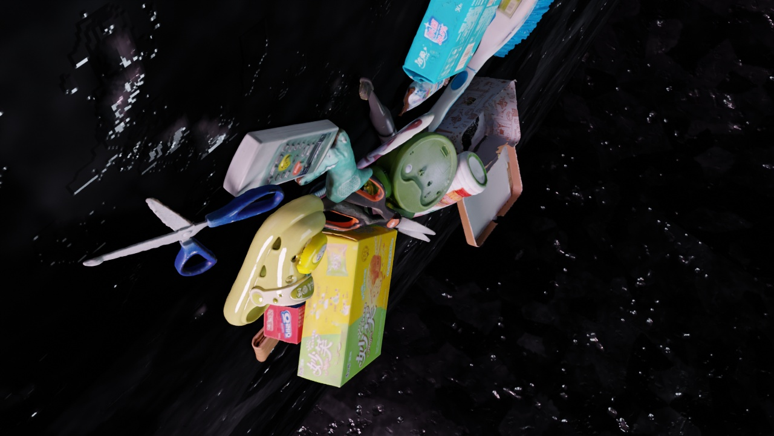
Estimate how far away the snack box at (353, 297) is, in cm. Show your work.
Opposite edges: (357, 228), (335, 386)
True size ~ 23.2 cm
Size in pixels = sqrt((357 - 335)**2 + (386 - 228)**2) = 160 px
Focal length ~ 550 px
Distance from the camera = focal length * true size / size in pixels = 550 * 23.2 / 160 = 79.8 cm
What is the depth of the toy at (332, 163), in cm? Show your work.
Opposite edges: (345, 131), (299, 184)
True size ~ 7.6 cm
Size in pixels = sqrt((345 - 299)**2 + (184 - 131)**2) = 70 px
Distance from the camera = focal length * true size / size in pixels = 550 * 7.6 / 70 = 59.7 cm
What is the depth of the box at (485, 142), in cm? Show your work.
Opposite edges: (472, 81), (488, 236)
True size ~ 27.7 cm
Size in pixels = sqrt((488 - 472)**2 + (236 - 81)**2) = 156 px
Distance from the camera = focal length * true size / size in pixels = 550 * 27.7 / 156 = 97.7 cm
